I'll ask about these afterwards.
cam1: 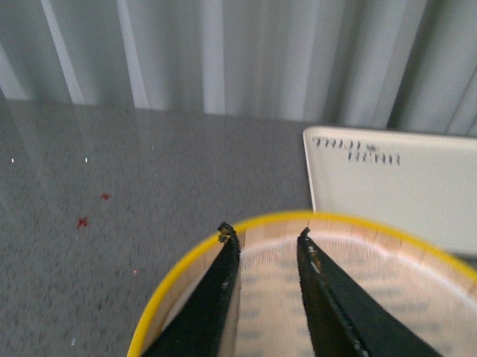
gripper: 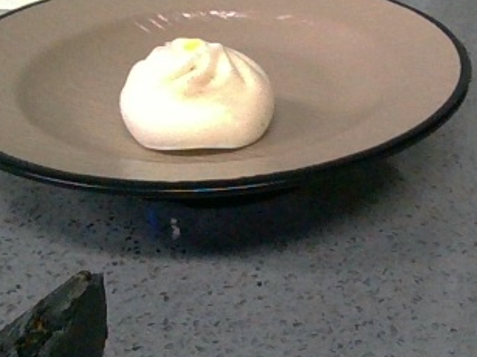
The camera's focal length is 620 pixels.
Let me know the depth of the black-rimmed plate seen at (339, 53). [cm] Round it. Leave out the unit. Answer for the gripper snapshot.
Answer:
32
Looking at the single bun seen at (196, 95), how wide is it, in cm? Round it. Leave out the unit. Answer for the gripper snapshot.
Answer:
6
